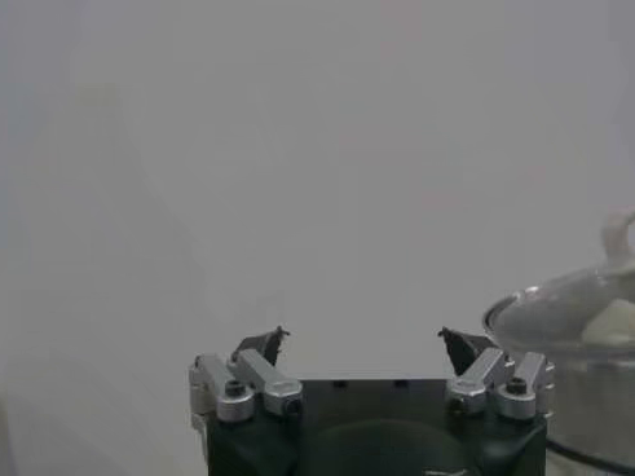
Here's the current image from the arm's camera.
### Tell me how far into the scene the point at column 292, row 316 sits, measured from the camera.
[A] 112 cm
[B] 211 cm
[C] 32 cm
[D] 60 cm
[D] 60 cm

### Tell me how far into the scene the point at column 106, row 212 sits, measured from the camera.
[A] 41 cm
[B] 60 cm
[B] 60 cm

### Tell me how far into the scene the point at column 547, row 21 sits, measured from the camera.
[A] 261 cm
[B] 29 cm
[C] 125 cm
[D] 60 cm
[D] 60 cm

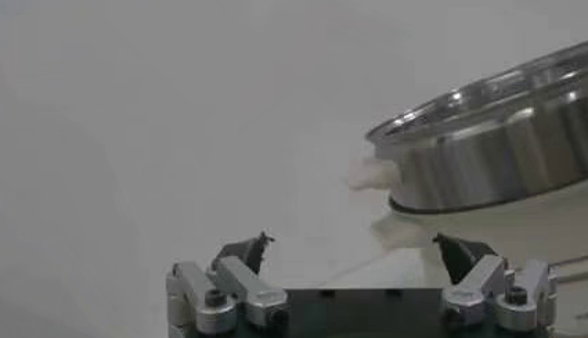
### Tell me how far into the scene the point at column 309, row 108 sits, measured from the camera.
[A] 36 cm
[B] 71 cm
[B] 71 cm

### Tell me how far into the scene the point at column 24, row 270 sits, measured from the camera.
[A] 124 cm
[B] 70 cm
[B] 70 cm

### Tell me how far into the scene the point at column 390, row 36 sits, measured from the camera.
[A] 71 cm
[B] 49 cm
[C] 34 cm
[A] 71 cm

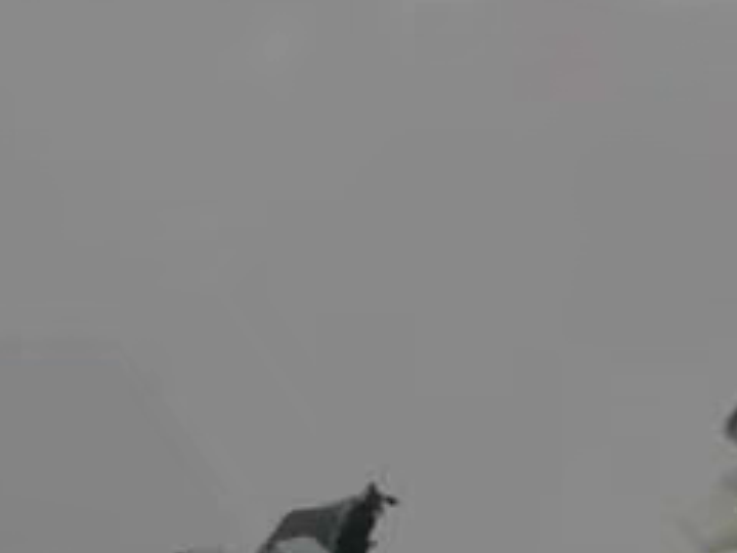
### Tell me how far into the scene the point at column 170, row 529 sits, measured from the camera.
[A] 74 cm
[B] 136 cm
[C] 249 cm
[A] 74 cm

### Tell me how far into the scene the point at column 280, row 379 sits, measured from the camera.
[A] 74 cm
[B] 37 cm
[A] 74 cm

### Tell me how far into the scene the point at column 354, row 130 sits, measured from the camera.
[A] 44 cm
[B] 74 cm
[B] 74 cm

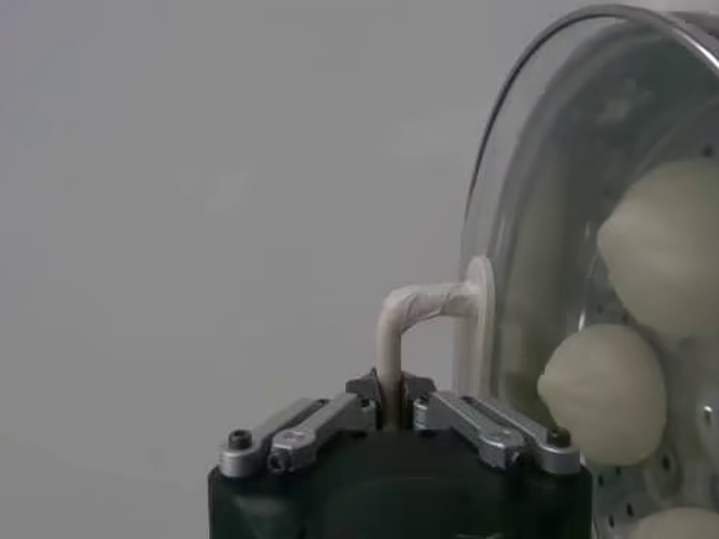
### Tell me how far into the scene the point at column 331, row 128 sits, measured from the camera.
[A] 75 cm
[B] 115 cm
[C] 176 cm
[D] 49 cm
[D] 49 cm

### Tell me how far into the scene the point at column 445, row 374 sits, measured from the camera.
[A] 50 cm
[B] 105 cm
[A] 50 cm

### Tell me how far into the scene the point at column 170, row 229 sits, measured from the camera.
[A] 82 cm
[B] 49 cm
[B] 49 cm

